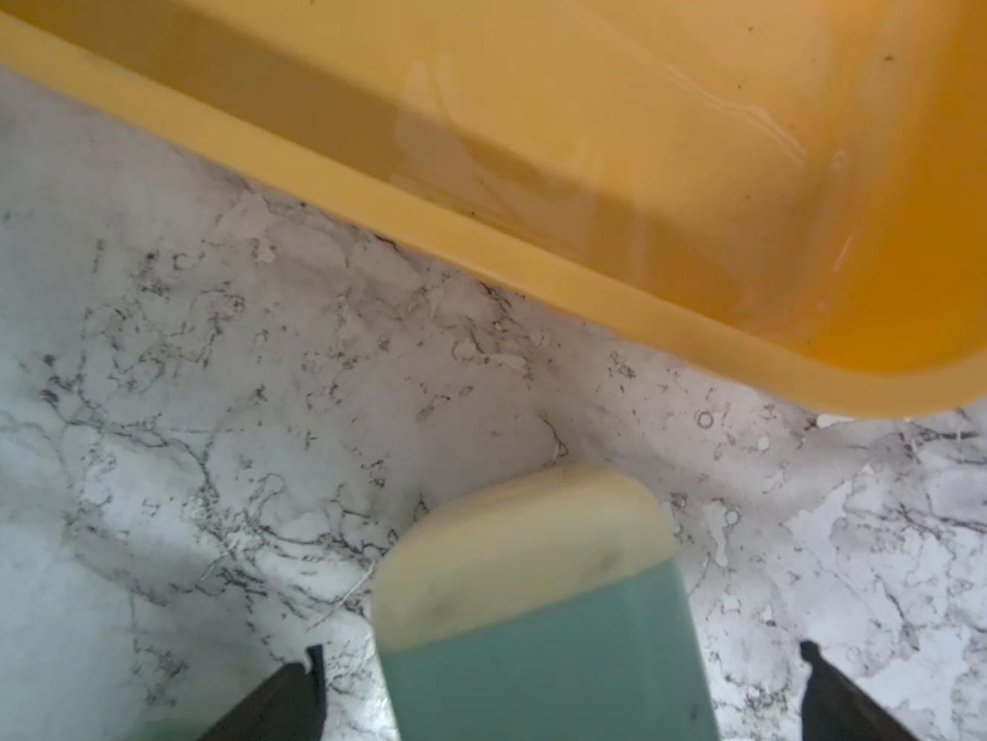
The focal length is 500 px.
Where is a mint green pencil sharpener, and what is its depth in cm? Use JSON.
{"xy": [534, 629], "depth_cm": 7.7}
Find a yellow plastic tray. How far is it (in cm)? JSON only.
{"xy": [798, 159], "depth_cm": 16.6}
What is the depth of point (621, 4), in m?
0.16
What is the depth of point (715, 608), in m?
0.16
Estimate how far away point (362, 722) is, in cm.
14.9
